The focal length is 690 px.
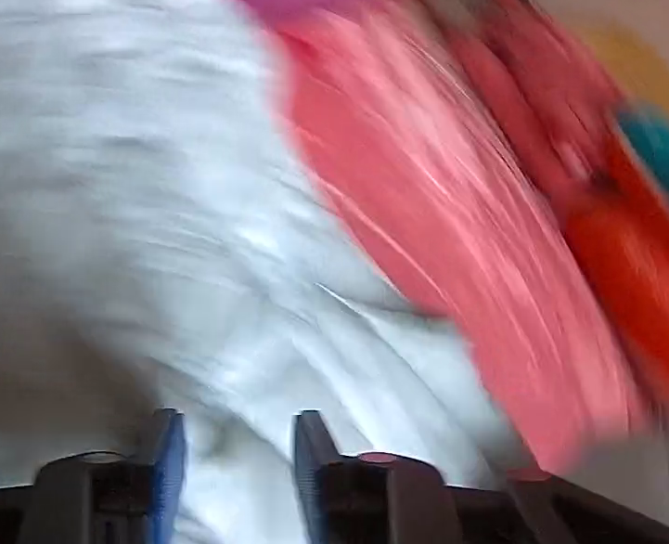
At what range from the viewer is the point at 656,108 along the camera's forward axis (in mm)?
1910

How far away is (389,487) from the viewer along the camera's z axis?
9.3cm

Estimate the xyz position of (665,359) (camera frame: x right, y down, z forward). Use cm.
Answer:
(61.3, 15.6, 118.4)

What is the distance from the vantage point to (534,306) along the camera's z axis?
0.817 metres

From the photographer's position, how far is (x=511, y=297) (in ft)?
2.444

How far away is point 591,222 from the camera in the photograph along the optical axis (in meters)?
1.417

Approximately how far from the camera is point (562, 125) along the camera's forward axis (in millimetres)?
1554

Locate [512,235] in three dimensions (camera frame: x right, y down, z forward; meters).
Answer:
(0.246, -0.051, 0.948)

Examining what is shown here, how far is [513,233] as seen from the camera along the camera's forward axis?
96.5cm

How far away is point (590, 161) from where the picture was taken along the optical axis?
58.27 inches

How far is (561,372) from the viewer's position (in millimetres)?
753

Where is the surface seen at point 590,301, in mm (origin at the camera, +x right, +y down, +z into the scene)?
(469, 51, 1225)
